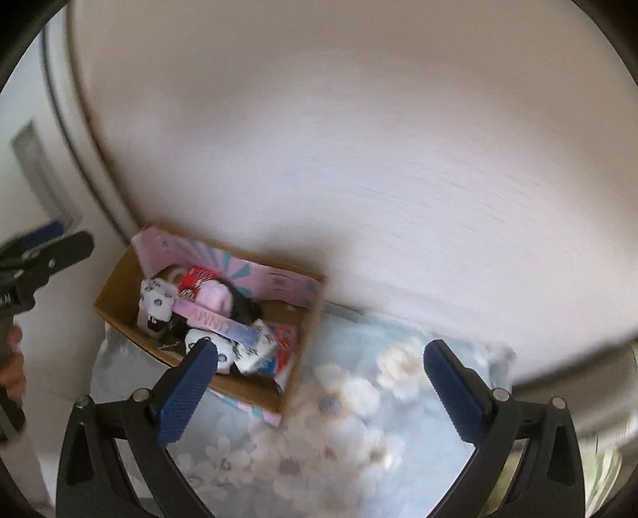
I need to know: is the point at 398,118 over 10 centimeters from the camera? yep
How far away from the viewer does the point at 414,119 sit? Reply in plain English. Roughly 13.8 centimeters.
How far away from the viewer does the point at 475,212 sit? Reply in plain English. I'd estimate 17.8 centimeters.
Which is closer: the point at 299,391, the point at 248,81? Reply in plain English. The point at 248,81 is closer.
